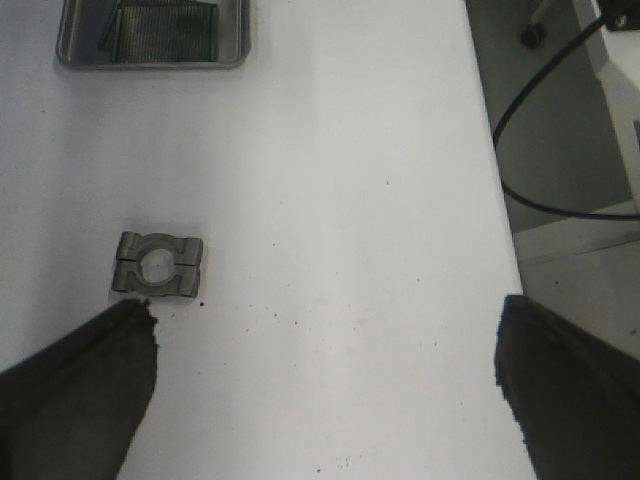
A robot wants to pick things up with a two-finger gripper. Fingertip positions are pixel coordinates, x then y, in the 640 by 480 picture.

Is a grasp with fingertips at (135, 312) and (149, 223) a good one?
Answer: Yes

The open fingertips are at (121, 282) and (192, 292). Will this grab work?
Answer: No

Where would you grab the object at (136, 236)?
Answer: [[152, 315], [169, 222]]

